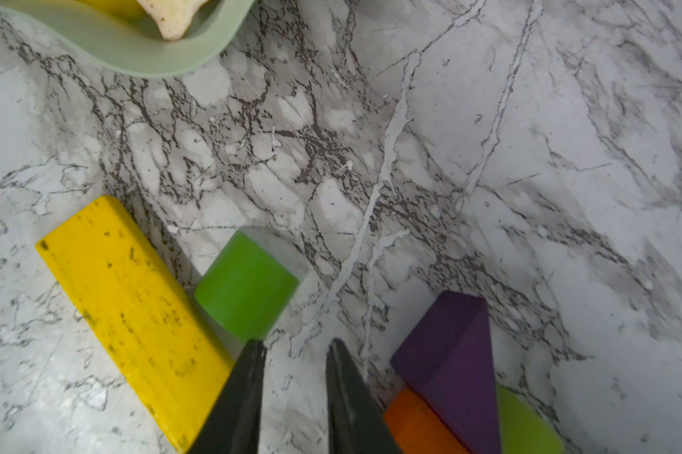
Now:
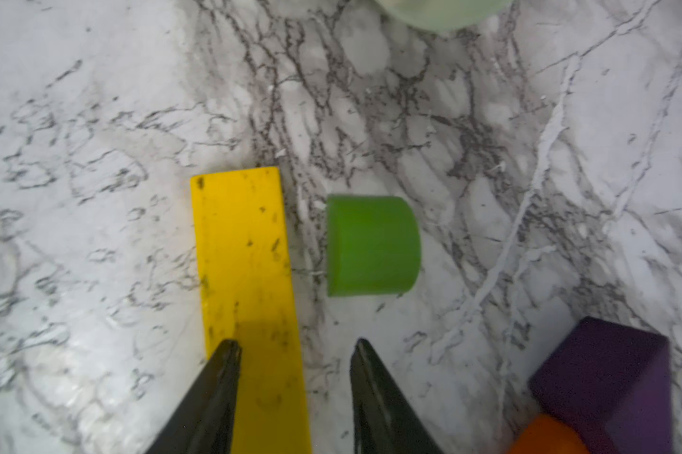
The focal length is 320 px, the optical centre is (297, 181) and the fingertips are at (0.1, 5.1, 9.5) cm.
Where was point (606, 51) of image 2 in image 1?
[445, 43]
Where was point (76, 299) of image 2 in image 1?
out of view
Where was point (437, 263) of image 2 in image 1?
[291, 263]
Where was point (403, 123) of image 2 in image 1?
[248, 143]
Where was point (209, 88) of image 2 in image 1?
[60, 142]
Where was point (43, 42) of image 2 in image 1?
out of view
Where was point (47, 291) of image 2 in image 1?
out of view
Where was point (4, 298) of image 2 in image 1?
out of view
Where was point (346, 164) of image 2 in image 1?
[195, 188]
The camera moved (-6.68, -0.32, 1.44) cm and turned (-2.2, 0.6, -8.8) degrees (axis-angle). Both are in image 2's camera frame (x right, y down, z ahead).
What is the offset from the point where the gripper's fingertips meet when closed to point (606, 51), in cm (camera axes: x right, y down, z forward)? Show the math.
Same point in image 1: (445, 43)
Lens distortion: small
Corrected for the turn = (445, 43) rotated by (2.2, -0.6, 8.8) degrees = (464, 53)
Shift in x = 464 - 606 = -142 px
Pixels from centre = 464 - 297 = 167 px
Depth = (focal length × move right - pixels from centre × move ahead) / shift = (320 × (-6.68) - 167 × 1.44) / (-142) = (-2137.6 - 240.48) / (-142) = -2378.08 / (-142) = 16.7 cm
Right of the camera ≈ 16.2 cm
Down from the camera ≈ -6.4 cm
Offset = (right, down, depth) - fingertips = (16.2, -6.4, 16.7) - (0.1, 5.1, 9.5) = (16.1, -11.5, 7.2) cm
Would the fingertips close on that exact spot? no
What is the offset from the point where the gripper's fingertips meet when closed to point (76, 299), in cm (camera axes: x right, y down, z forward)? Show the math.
Same point in image 1: out of view, so can't triangulate
Depth by eye ≈ 10.5 cm
Right of the camera ≈ -7.2 cm
Down from the camera ≈ 3.6 cm
Offset = (right, down, depth) - fingertips = (-7.2, 3.6, 10.5) - (0.1, 5.1, 9.5) = (-7.3, -1.5, 1.0) cm
Would the fingertips close on that exact spot? no
